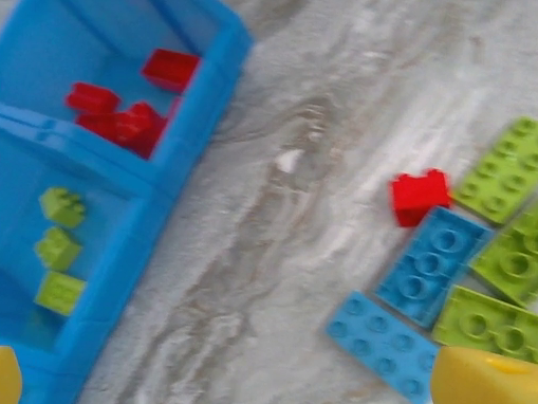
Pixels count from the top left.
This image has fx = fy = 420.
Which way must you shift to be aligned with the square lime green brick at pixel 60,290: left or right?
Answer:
Easy: left.
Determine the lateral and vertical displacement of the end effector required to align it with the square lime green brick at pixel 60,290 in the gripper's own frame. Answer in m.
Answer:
To center the square lime green brick at pixel 60,290 on the tool axis, the gripper moves 0.146 m left and 0.152 m down.
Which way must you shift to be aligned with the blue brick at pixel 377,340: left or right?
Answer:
Easy: right.
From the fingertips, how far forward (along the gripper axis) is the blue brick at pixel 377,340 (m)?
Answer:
The blue brick at pixel 377,340 is 0.111 m ahead.
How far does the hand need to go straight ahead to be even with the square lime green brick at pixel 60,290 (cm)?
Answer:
The square lime green brick at pixel 60,290 is 23.8 cm ahead.
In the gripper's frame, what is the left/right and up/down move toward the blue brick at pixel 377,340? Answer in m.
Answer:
The alignment correction needed for the blue brick at pixel 377,340 in the tool frame is 0.087 m right and 0.091 m down.
